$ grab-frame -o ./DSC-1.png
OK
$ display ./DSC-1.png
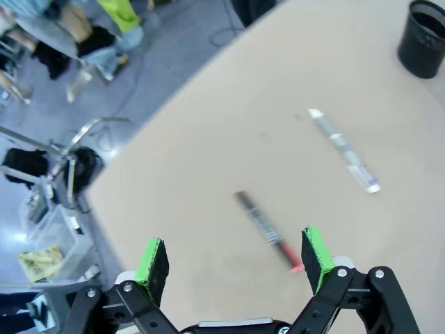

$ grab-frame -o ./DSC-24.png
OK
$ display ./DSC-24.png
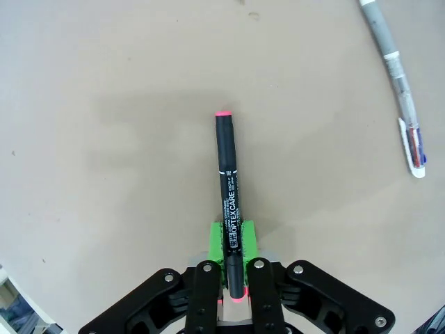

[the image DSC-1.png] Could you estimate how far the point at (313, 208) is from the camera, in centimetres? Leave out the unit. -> 31.0
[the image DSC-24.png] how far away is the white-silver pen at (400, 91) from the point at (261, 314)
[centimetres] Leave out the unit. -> 15.4
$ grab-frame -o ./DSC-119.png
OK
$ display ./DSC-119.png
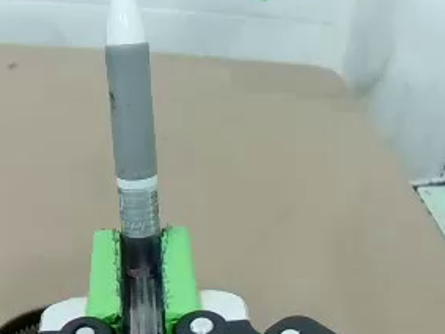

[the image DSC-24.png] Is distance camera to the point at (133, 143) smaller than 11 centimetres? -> No
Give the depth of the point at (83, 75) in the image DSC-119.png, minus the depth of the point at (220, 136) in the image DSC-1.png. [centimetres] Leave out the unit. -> 30.4
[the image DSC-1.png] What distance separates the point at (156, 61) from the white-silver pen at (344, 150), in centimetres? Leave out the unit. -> 175.3
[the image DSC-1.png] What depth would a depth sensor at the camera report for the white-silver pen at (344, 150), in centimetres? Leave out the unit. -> 30.6
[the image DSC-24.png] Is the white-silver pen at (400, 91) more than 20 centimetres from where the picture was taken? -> No
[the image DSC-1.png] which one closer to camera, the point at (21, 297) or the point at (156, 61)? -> point at (21, 297)
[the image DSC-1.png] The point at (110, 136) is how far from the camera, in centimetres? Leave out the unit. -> 170.4
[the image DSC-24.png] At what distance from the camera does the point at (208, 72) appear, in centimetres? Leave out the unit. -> 13.5
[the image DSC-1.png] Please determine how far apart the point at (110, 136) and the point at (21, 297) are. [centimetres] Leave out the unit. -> 133.0
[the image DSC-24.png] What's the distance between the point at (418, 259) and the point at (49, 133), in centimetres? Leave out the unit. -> 32.4
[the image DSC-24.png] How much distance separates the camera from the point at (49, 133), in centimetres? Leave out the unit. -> 14.3
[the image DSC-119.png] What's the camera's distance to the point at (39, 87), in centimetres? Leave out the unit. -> 64.3
